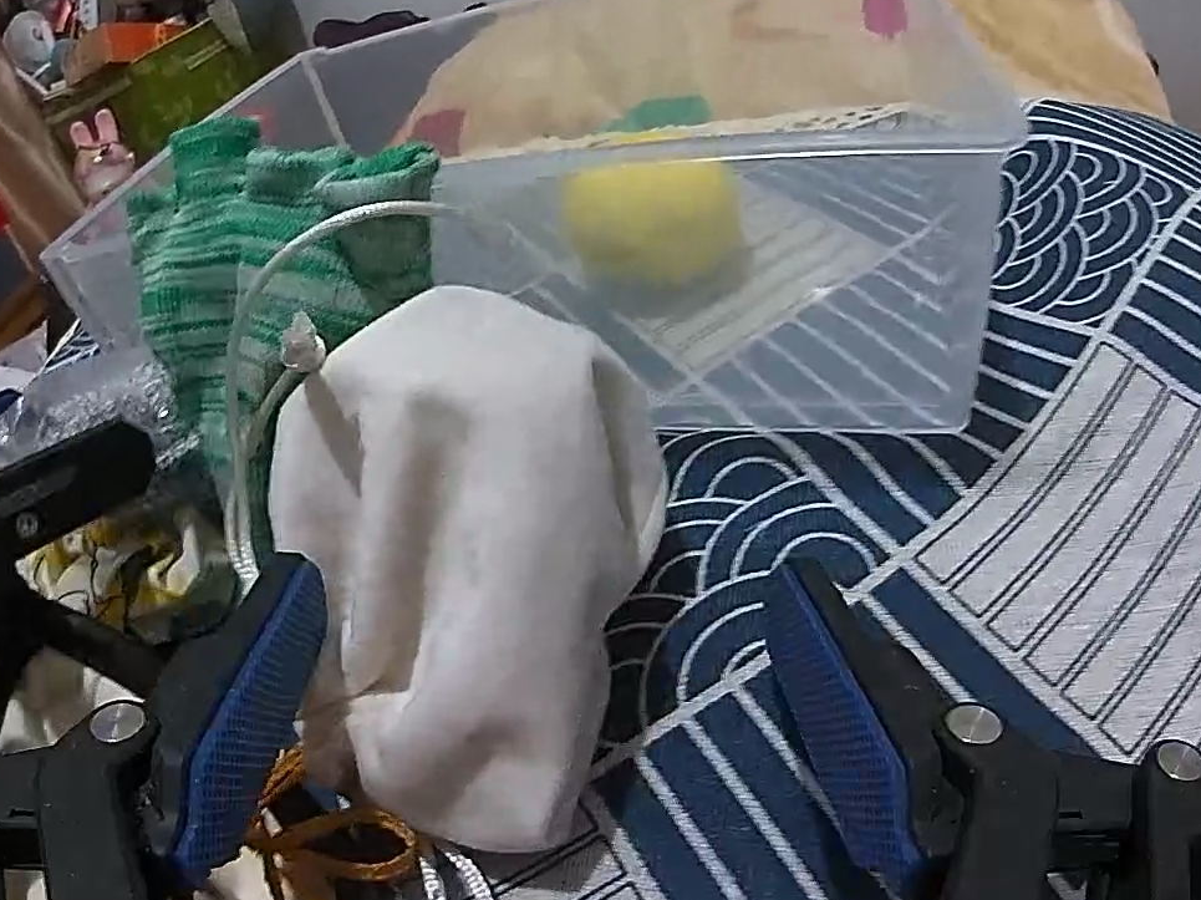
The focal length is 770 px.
Should a planner that only sees the left half of the picture be able to grasp the green knit glove? yes
In top-left-origin pixel coordinates, is the y of the yellow ball minus the y of the white drawstring pouch positive or negative? negative
Is the arm more likely to bump nearby things while moving the yellow ball than while moving the white drawstring pouch? no
Told to pick the object farther left in the photo, which should the robot choose: the yellow ball or the green knit glove? the green knit glove
At the same range, which of the yellow ball or the white drawstring pouch would return more points to a depth camera? the white drawstring pouch
Picture this frame reflected across its horizontal center line. On which side of the white drawstring pouch, left or right, does the yellow ball land? right
